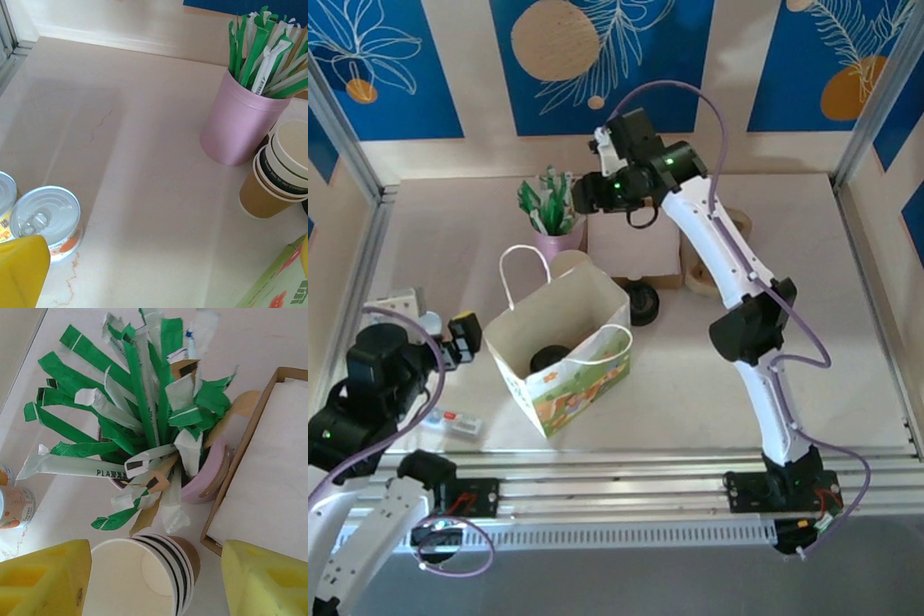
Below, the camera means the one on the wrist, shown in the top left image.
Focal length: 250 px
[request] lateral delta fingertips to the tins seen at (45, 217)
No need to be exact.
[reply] left 15cm
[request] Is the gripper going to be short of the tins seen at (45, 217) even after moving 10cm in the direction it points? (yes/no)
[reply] yes
